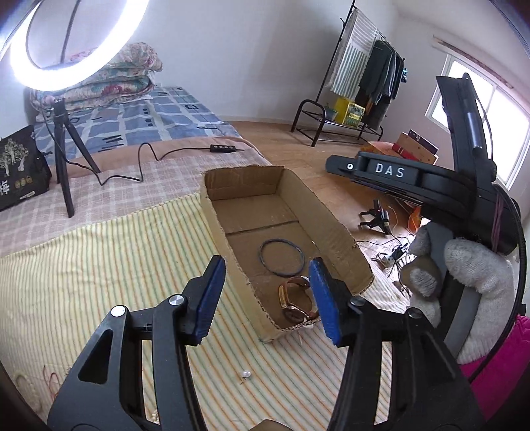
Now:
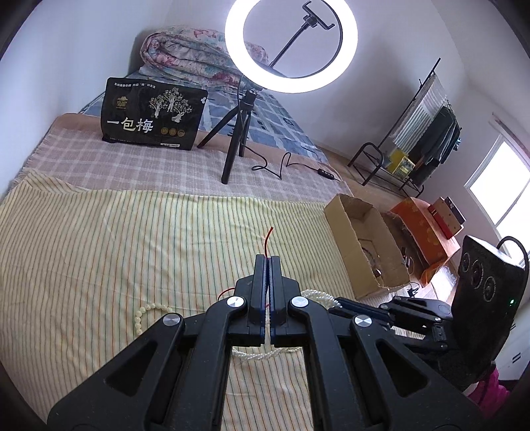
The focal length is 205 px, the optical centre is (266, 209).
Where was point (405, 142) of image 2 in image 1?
[346, 87]
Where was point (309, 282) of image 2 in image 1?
hidden
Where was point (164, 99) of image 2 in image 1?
[6, 154]
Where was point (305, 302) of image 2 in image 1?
moved
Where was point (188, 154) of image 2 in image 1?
[42, 198]
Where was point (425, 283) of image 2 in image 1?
[415, 230]
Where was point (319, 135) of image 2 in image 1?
[250, 110]
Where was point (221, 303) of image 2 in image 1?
on the gripper
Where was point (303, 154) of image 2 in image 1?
[196, 135]
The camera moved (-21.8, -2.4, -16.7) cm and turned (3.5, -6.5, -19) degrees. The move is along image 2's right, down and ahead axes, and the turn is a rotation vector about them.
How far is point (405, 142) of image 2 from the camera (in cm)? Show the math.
Match in image 1: (346, 87)
Lens distortion: too large to triangulate
Estimated depth ~ 174.5 cm
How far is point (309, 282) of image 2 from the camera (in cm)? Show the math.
Match in image 1: hidden, so can't triangulate
Estimated depth ~ 34.1 cm
